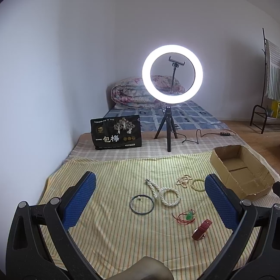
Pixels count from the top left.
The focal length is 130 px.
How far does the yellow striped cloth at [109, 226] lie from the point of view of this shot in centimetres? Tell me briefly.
The depth is 28.6 centimetres.
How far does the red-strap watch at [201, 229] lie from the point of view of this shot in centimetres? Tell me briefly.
The depth is 21.5 centimetres.
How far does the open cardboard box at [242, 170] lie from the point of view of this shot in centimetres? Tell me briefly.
The depth is 40.6 centimetres.
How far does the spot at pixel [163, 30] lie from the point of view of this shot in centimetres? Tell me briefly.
The depth is 128.9 centimetres.
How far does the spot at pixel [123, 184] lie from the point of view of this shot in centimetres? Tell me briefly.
The depth is 42.0 centimetres.
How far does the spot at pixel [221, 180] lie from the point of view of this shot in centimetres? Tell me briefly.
The depth is 39.0 centimetres.
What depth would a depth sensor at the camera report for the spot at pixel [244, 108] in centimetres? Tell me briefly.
Roughly 168.4 centimetres from the viewpoint.
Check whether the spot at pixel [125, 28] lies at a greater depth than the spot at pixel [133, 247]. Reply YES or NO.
YES.
